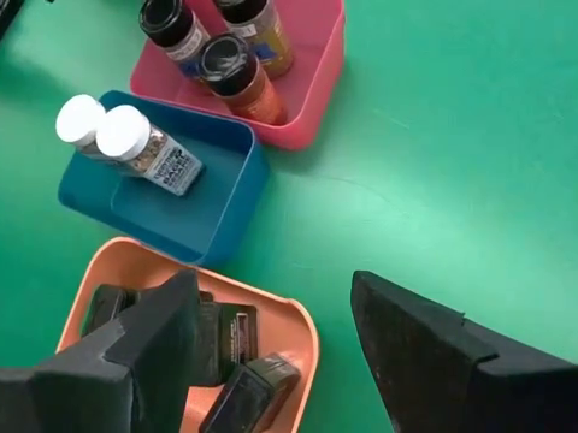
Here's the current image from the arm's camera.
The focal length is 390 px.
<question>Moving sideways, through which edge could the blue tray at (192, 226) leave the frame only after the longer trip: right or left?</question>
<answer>right</answer>
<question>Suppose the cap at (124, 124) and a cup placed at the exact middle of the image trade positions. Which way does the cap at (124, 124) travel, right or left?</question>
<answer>right</answer>
